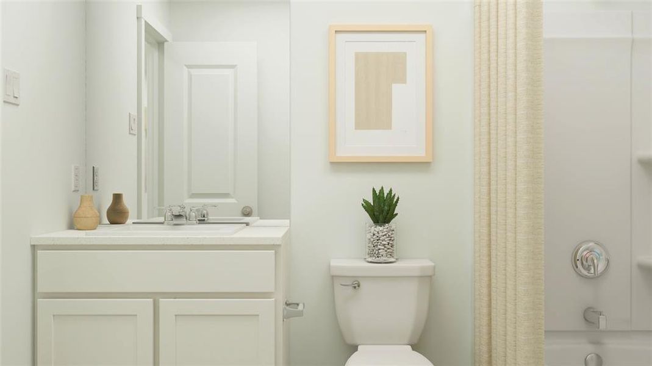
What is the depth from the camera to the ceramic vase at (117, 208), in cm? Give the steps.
Opposite edges: (117, 192), (117, 224)
Physical span across the view ≈ 13.1 cm
Span in pixels = 224 - 192 = 32 px
Focal length ≈ 500 px
Depth = focal length · physical span / span in pixels = 500 · 13.1 / 32 = 204.7 cm
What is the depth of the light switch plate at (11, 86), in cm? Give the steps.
Opposite edges: (11, 70), (11, 104)
Physical span across the view ≈ 10.7 cm
Span in pixels = 104 - 70 = 34 px
Depth = focal length · physical span / span in pixels = 500 · 10.7 / 34 = 157.4 cm
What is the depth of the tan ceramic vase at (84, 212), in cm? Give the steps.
Opposite edges: (86, 194), (86, 230)
Physical span across the view ≈ 13.9 cm
Span in pixels = 230 - 194 = 36 px
Depth = focal length · physical span / span in pixels = 500 · 13.9 / 36 = 193.1 cm
